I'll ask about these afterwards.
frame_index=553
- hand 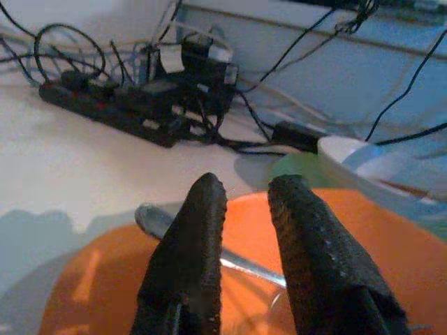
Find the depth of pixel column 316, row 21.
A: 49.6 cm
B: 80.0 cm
A
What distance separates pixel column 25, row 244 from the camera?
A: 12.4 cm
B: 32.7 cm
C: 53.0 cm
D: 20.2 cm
D
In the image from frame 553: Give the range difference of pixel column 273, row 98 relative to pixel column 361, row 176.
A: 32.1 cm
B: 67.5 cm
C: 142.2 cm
A
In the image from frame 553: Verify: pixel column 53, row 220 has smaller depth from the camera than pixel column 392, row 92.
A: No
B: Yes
B
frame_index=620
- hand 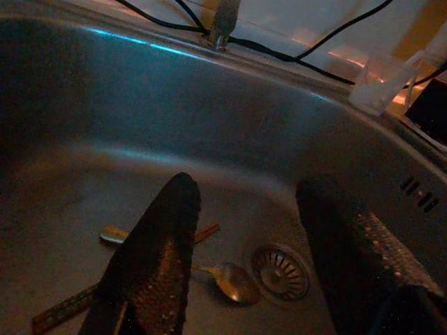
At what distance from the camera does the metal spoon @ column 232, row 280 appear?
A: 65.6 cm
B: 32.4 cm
B
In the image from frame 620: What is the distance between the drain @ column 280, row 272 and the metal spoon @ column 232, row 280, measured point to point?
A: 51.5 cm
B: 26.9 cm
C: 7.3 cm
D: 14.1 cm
C
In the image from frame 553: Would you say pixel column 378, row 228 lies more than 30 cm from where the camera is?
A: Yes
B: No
B
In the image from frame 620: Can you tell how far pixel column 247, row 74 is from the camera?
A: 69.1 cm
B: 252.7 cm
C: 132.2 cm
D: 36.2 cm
D
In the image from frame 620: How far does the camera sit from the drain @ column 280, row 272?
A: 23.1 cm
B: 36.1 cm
B
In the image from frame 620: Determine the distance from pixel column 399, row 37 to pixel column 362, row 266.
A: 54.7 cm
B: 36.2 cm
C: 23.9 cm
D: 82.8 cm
A
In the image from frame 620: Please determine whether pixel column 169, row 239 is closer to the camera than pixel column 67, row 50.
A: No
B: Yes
B
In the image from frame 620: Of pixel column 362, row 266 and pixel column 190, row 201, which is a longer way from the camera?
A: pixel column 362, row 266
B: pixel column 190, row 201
B
